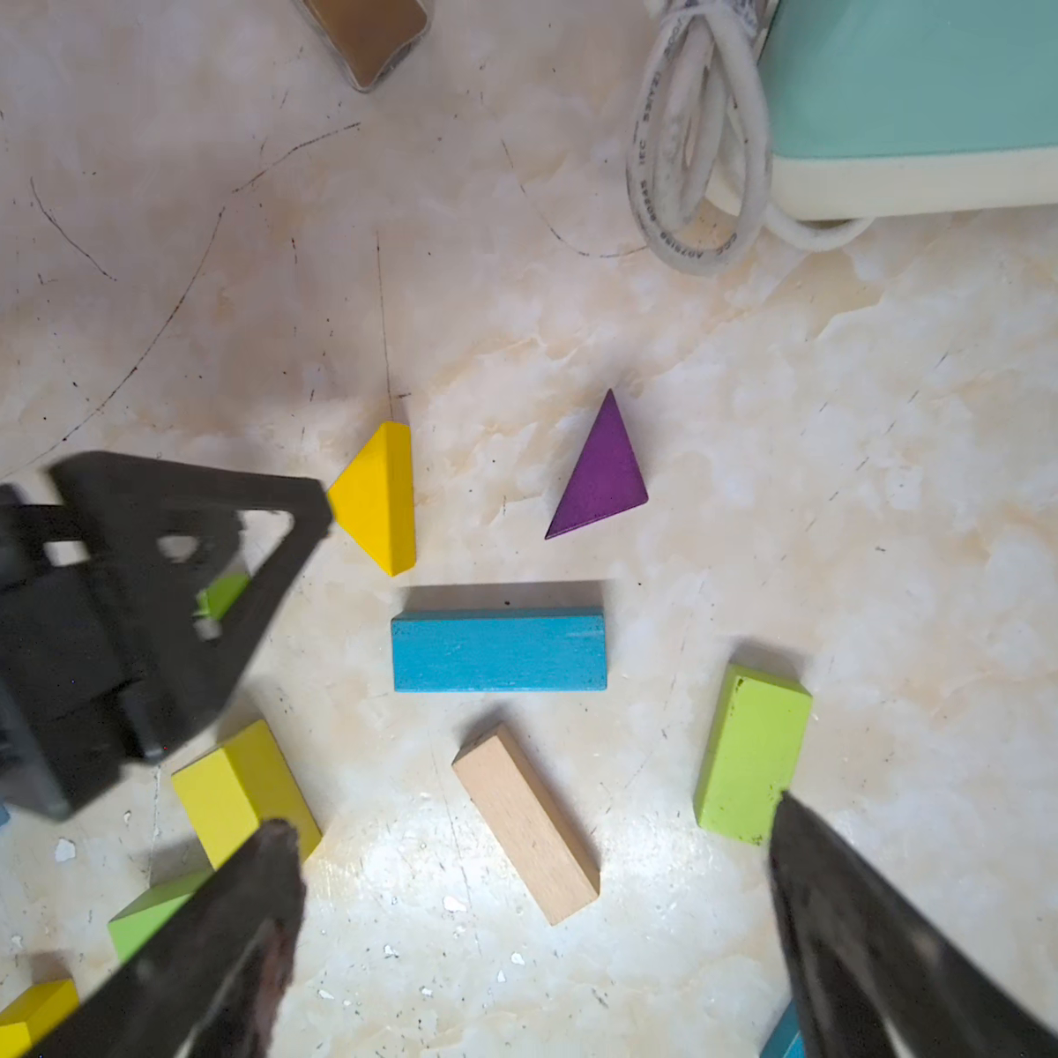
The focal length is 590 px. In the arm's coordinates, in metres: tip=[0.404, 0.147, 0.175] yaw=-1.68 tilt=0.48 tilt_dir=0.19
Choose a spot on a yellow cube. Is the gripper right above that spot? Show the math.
Yellow cube: at (234, 791)
Where the gripper would land: (594, 647)
Offset right in the image ≈ -0.148 m
Offset up in the image ≈ -0.061 m
Image right, in the arm's axes = (cos(yaw), sin(yaw)) = (cos(-1.68), sin(-1.68)) = (-0.109, -0.994)
Image up, in the arm's axes = (-sin(yaw), cos(yaw)) = (0.994, -0.109)
Move = offset right · image right + offset up · image up = -0.148 · (-0.109, -0.994) + (-0.061) · (0.994, -0.109) = (-0.045, 0.154) m
Goal = tip + move = (0.404, 0.147) + (-0.045, 0.154) = (0.359, 0.301) m
Distance to move = √((-0.045)² + 0.154²) = 0.160 m
Lined up (within 0.02 m)? 0.160 ≥ 0.02, so no
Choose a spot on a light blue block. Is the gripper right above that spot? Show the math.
Light blue block: at (452, 648)
Where the gripper would land: (594, 647)
Offset right in the image ≈ -0.059 m
Offset up in the image ≈ -0.003 m
Image right, in the arm's axes = (cos(yaw), sin(yaw)) = (cos(-1.68), sin(-1.68)) = (-0.109, -0.994)
Image up, in the arm's axes = (-sin(yaw), cos(yaw)) = (0.994, -0.109)
Move = offset right · image right + offset up · image up = -0.059 · (-0.109, -0.994) + (-0.003) · (0.994, -0.109) = (0.003, 0.059) m
Goal = tip + move = (0.404, 0.147) + (0.003, 0.059) = (0.407, 0.206) m
Distance to move = √(0.003² + 0.059²) = 0.059 m
Lined up (within 0.02 m)? 0.059 ≥ 0.02, so no
